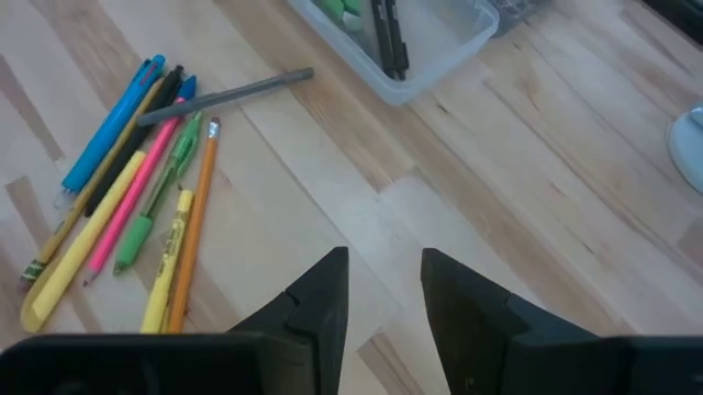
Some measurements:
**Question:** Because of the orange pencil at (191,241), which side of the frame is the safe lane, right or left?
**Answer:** Right.

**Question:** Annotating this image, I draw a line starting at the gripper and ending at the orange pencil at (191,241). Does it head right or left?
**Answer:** Left.

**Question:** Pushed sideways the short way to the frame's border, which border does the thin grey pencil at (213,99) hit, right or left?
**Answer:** Left.

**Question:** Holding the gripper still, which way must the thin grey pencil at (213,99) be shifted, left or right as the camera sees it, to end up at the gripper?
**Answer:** Right.

